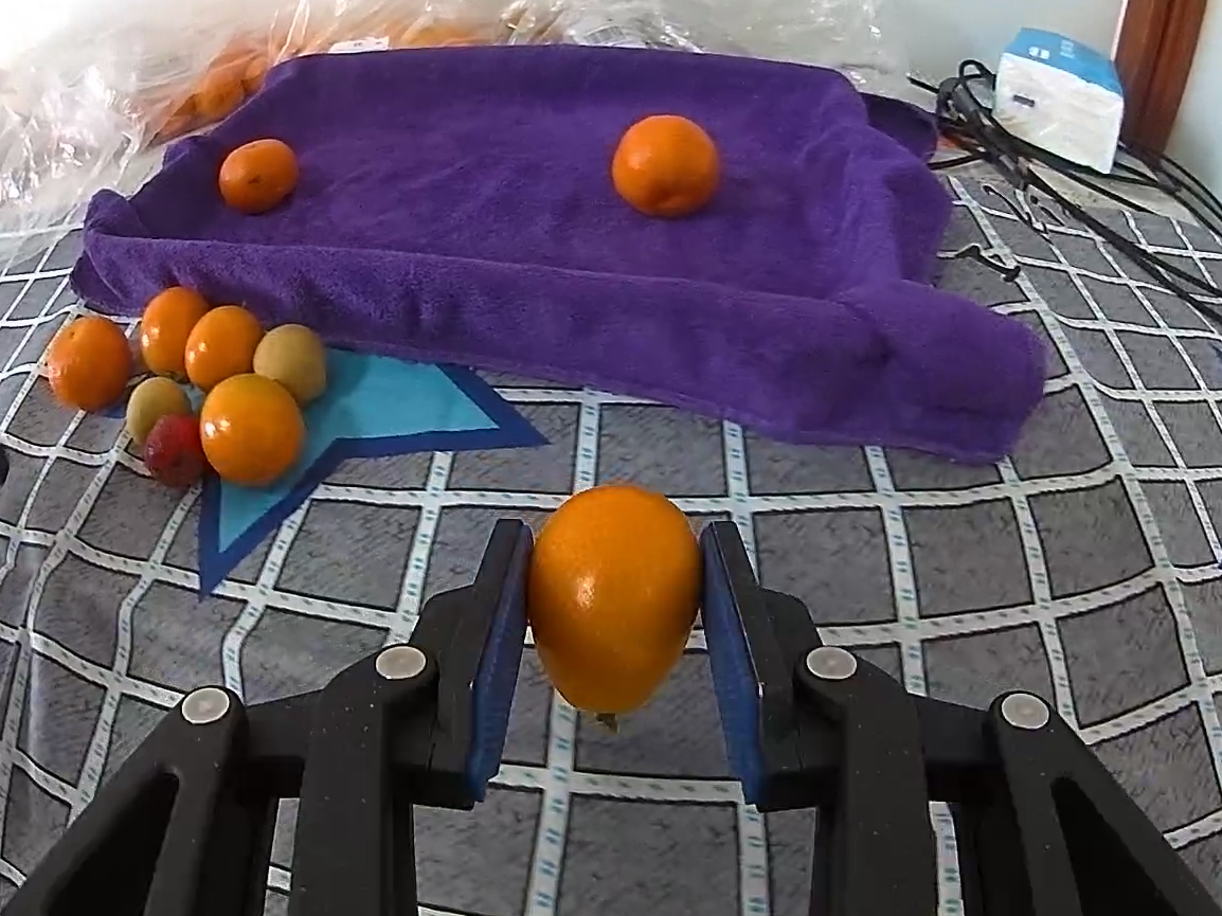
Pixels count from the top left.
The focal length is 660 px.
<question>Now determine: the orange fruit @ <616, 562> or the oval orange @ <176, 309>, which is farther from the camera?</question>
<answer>The oval orange is the more distant one.</answer>
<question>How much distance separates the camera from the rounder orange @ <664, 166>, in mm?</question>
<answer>241 millimeters.</answer>
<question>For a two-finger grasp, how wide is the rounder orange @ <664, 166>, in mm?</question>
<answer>Roughly 43 millimeters.</answer>
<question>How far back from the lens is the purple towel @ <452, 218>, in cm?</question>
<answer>About 26.8 centimeters from the camera.</answer>
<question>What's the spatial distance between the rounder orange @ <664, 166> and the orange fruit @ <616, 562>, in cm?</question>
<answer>I'd say 17.8 centimeters.</answer>
